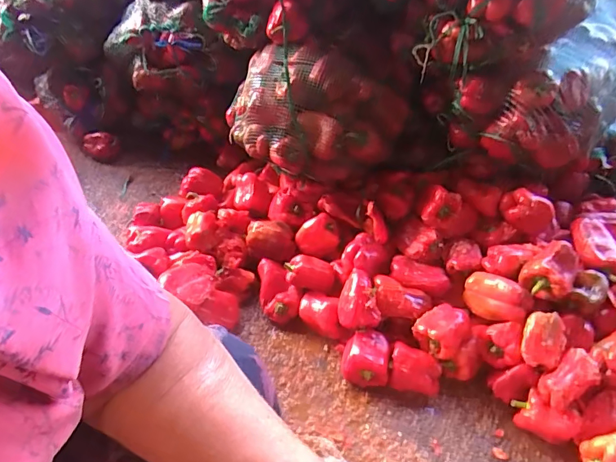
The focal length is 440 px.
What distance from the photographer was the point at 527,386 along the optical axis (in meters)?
0.823

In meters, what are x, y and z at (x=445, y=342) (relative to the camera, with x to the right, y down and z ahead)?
(0.257, 0.209, 0.826)

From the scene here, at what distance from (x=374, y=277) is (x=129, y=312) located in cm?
70.2

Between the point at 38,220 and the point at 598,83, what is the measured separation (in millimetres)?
1192

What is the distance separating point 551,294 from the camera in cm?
86.6

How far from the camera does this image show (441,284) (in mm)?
930

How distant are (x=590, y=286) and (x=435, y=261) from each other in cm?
29.2

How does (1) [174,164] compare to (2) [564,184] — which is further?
(1) [174,164]

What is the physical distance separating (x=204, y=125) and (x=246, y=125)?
0.377m

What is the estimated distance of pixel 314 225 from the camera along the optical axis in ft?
3.203

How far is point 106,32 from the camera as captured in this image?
1231 mm

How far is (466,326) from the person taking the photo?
33.91 inches

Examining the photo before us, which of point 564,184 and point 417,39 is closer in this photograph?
point 417,39

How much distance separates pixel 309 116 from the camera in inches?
37.69

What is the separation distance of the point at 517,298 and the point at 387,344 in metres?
0.268

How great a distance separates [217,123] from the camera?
1.309 metres

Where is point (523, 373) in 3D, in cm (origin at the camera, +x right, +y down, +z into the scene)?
(40.0, 26.5, 82.5)

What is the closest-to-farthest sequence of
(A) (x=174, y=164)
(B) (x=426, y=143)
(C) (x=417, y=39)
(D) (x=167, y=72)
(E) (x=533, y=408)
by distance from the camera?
1. (E) (x=533, y=408)
2. (C) (x=417, y=39)
3. (B) (x=426, y=143)
4. (D) (x=167, y=72)
5. (A) (x=174, y=164)

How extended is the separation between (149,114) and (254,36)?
49.8 cm

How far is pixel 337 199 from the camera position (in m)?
1.032

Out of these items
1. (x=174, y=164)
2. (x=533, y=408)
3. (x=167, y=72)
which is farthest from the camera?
(x=174, y=164)

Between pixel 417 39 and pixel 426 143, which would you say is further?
pixel 426 143

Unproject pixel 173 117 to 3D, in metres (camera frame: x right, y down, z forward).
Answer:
(-0.424, -0.357, 1.357)
